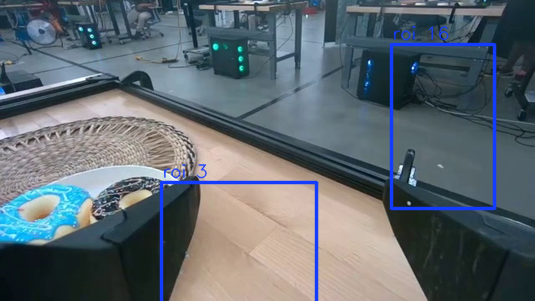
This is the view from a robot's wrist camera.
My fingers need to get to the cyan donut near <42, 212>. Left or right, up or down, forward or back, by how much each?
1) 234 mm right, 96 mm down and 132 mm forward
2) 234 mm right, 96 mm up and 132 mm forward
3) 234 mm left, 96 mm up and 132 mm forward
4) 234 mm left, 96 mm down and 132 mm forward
4
